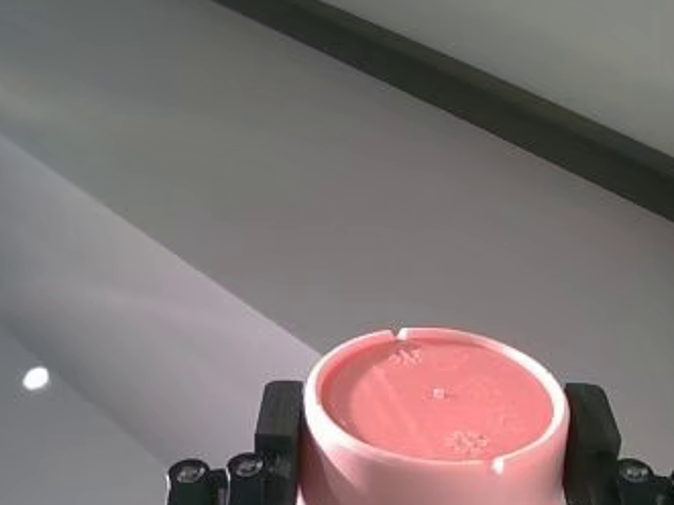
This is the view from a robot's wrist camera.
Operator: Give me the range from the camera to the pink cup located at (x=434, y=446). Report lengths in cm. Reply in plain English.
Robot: Measured from the camera, the pink cup located at (x=434, y=446) is 15.1 centimeters away.
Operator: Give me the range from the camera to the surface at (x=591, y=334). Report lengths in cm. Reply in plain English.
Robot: Measured from the camera, the surface at (x=591, y=334) is 70.0 centimeters away.
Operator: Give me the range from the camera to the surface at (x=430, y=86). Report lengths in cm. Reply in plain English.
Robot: Measured from the camera, the surface at (x=430, y=86) is 97.4 centimeters away.
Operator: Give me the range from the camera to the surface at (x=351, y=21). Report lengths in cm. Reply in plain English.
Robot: Measured from the camera, the surface at (x=351, y=21) is 104.7 centimeters away.
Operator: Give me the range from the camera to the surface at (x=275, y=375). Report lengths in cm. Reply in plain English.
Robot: Measured from the camera, the surface at (x=275, y=375) is 75.6 centimeters away.
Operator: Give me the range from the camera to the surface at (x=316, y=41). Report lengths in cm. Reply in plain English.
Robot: Measured from the camera, the surface at (x=316, y=41) is 104.3 centimeters away.
